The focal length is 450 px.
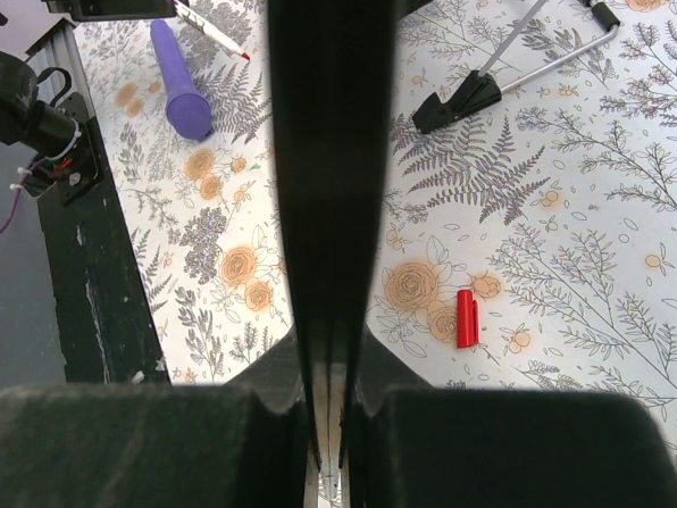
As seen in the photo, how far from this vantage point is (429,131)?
1.269 feet

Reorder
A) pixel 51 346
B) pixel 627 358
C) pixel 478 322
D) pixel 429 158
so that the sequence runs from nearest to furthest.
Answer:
pixel 627 358, pixel 478 322, pixel 429 158, pixel 51 346

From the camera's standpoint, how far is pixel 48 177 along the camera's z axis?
24.09 inches

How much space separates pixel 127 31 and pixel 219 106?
29.0cm

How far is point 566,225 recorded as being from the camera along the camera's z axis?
0.319 m

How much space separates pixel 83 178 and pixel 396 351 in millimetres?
475

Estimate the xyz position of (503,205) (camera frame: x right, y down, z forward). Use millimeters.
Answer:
(127, -38, 343)

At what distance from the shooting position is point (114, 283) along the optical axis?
0.490 metres

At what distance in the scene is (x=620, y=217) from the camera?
0.307m

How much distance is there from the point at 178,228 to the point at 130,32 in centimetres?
39.0

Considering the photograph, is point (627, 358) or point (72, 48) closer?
point (627, 358)

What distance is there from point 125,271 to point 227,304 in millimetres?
154

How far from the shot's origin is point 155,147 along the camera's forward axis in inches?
21.35

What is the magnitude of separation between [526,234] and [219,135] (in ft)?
1.130

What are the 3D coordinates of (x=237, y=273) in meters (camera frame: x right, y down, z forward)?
(-0.096, 0.018, 0.424)

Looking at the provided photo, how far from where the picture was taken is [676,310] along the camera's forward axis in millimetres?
276

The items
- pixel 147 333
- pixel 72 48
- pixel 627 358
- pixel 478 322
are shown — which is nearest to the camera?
pixel 627 358

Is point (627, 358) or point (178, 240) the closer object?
point (627, 358)

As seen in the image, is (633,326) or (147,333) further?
(147,333)

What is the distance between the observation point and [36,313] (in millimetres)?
528

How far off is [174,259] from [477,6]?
38.9 cm

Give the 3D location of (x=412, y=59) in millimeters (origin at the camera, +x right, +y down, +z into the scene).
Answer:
(72, -187, 428)

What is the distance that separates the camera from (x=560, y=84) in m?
0.358
